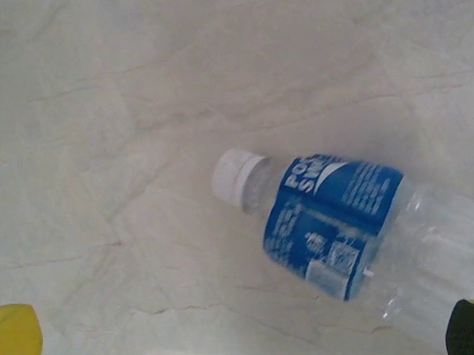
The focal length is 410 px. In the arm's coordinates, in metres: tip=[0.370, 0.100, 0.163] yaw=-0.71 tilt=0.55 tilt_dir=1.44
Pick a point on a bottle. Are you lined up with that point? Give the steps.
Bottle: at (339, 215)
Where the gripper would land: (308, 248)
Error right in the image ~ 0.013 m
Error up in the image ~ 0.014 m
Image right, in the arm's axes = (cos(yaw), sin(yaw)) = (cos(-0.71), sin(-0.71)) = (0.758, -0.652)
Image up, in the arm's axes = (-sin(yaw), cos(yaw)) = (0.652, 0.758)
Move = error right * image right + error up * image up = 0.013 * (0.758, -0.652) + 0.014 * (0.652, 0.758) = (0.019, 0.002) m
Target = tip + move = (0.370, 0.100) + (0.019, 0.002) = (0.389, 0.102) m
Length of the move = sqrt(0.019**2 + 0.002**2) = 0.019 m
Lined up (within 0.02 m)? 0.019 < 0.02, so yes
